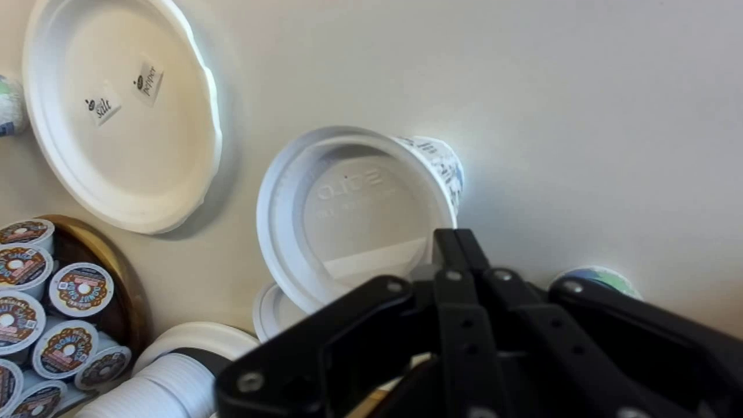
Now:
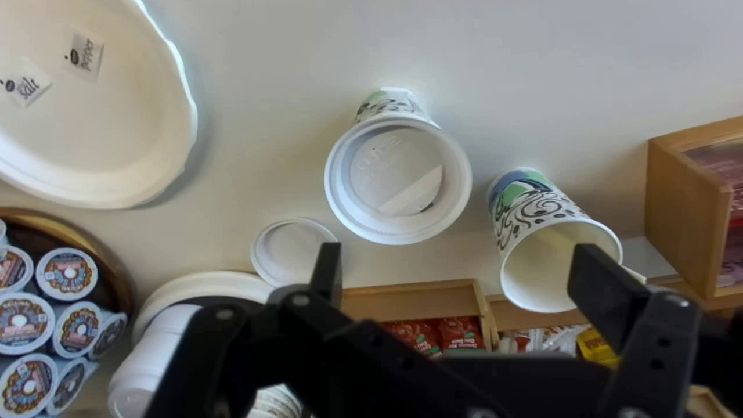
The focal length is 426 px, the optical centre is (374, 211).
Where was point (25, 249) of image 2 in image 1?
[55, 256]
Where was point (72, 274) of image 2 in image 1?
[85, 290]
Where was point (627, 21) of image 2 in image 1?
out of view
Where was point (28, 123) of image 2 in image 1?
[97, 141]
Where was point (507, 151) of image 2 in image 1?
[578, 241]
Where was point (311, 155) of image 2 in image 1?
hidden
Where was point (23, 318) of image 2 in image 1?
[11, 319]
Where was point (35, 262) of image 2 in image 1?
[56, 269]
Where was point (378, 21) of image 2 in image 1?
[418, 59]
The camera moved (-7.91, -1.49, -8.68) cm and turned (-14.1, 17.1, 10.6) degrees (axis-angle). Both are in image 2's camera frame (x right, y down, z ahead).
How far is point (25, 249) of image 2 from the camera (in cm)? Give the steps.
In image 1: (55, 256)
Lens distortion: small
With the camera's turn undone = (55, 256) rotated by (14.1, -17.1, -10.6) degrees = (-191, 240)
Disparity in x = -191 - 25 = -216 px
Pixels from centre = -191 - 374 = -565 px
Depth = (focal length * move right - pixels from centre * move ahead) / disparity = (426 * (-7.91) - (-565) * (-8.68)) / (-216) = (-3369.66 - 4904.2) / (-216) = -8273.86 / (-216) = 38.3 cm
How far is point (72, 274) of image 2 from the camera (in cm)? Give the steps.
In image 1: (85, 290)
Lens distortion: small
With the camera's turn undone = (85, 290) rotated by (14.1, -17.1, -10.6) degrees = (-121, 271)
Disparity in x = -121 - 72 = -193 px
Pixels from centre = -121 - 374 = -495 px
Depth = (focal length * move right - pixels from centre * move ahead) / disparity = (426 * (-7.91) - (-495) * (-8.68)) / (-193) = (-3369.66 - 4296.6) / (-193) = -7666.26 / (-193) = 39.7 cm
